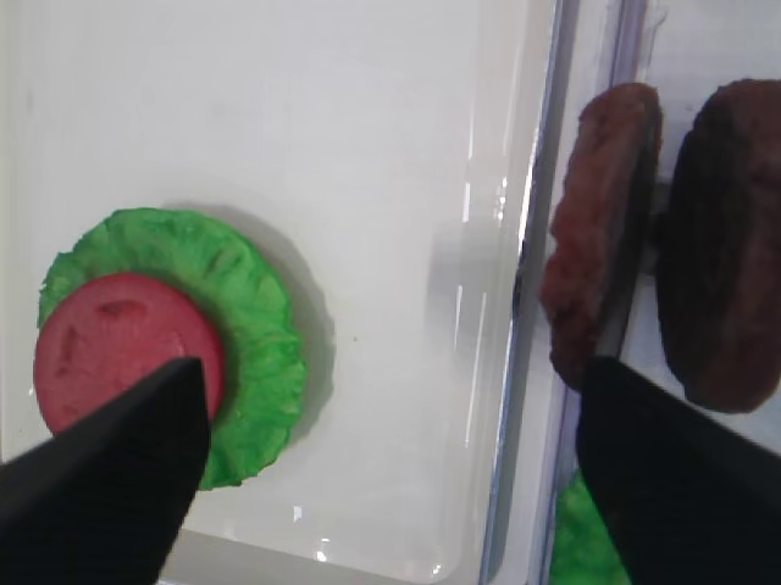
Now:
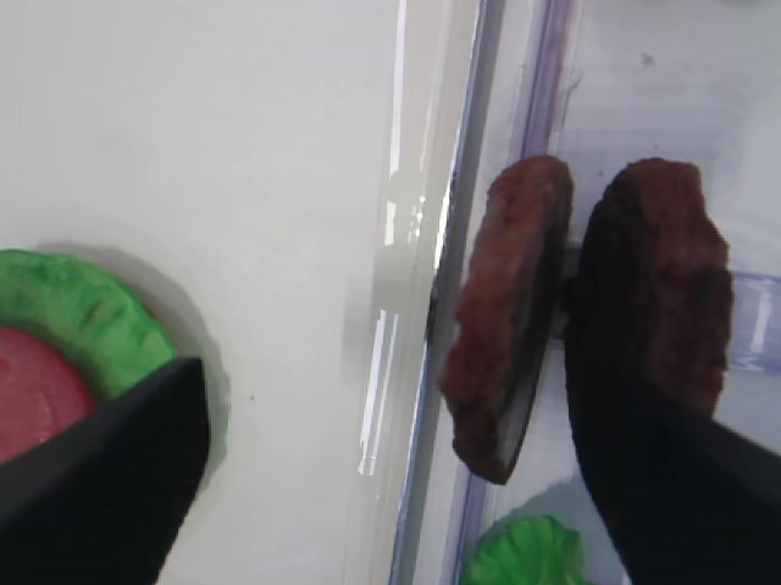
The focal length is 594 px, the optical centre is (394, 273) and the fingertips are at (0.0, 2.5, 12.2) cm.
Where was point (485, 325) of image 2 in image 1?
[581, 236]
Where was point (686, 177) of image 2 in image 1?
[778, 91]
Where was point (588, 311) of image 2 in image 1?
[680, 238]
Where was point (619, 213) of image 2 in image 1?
[710, 137]
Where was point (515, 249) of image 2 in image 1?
[609, 163]
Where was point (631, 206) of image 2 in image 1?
[723, 125]
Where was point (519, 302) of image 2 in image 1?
[613, 214]
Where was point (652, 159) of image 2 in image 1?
[743, 80]
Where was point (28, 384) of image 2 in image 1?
[163, 326]
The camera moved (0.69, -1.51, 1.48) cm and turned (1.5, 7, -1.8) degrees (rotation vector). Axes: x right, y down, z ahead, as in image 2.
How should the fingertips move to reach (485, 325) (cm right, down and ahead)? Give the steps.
Match in image 1: (581, 236)
Lens distortion: small
Corrected for the turn = (581, 236) rotated by (-1.5, -7, 1.8) degrees = (504, 257)
Shift in y = 257 - 325 = -68 px
Pixels from centre = 257 - 273 = -16 px
Depth = (focal length * move down - pixels from centre * move ahead) / shift = (594 * (-1.51) - (-16) * 1.48) / (-68) = (-896.94 - (-23.68)) / (-68) = -873.26 / (-68) = 12.8 cm
Right of the camera = (x - centre x) * depth / focal length = (485 - 394) * 12.8 / 594 = 2.0 cm
Down from the camera = (y - centre y) * depth / focal length = (325 - 273) * 12.8 / 594 = 1.1 cm
Offset = (right, down, depth) - fingertips = (2.0, 1.1, 12.8) - (0.0, 2.5, 12.2) = (2.0, -1.4, 0.6) cm
Between the fingers? maybe
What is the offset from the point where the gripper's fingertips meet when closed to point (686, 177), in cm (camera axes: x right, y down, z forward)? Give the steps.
Match in image 1: (778, 91)
Lens distortion: small
Corrected for the turn = (778, 91) rotated by (-1.5, -7, 1.8) degrees = (685, 130)
Shift in y = 130 - 177 = -47 px
Pixels from centre = 130 - 273 = -143 px
Depth = (focal length * move down - pixels from centre * move ahead) / shift = (594 * (-1.51) - (-143) * 1.48) / (-47) = (-896.94 - (-211.64)) / (-47) = -685.3 / (-47) = 14.6 cm
Right of the camera = (x - centre x) * depth / focal length = (686 - 394) * 14.6 / 594 = 7.2 cm
Down from the camera = (y - centre y) * depth / focal length = (177 - 273) * 14.6 / 594 = -2.4 cm
Offset = (right, down, depth) - fingertips = (7.2, -2.4, 14.6) - (0.0, 2.5, 12.2) = (7.2, -4.9, 2.4) cm
Between the fingers? no
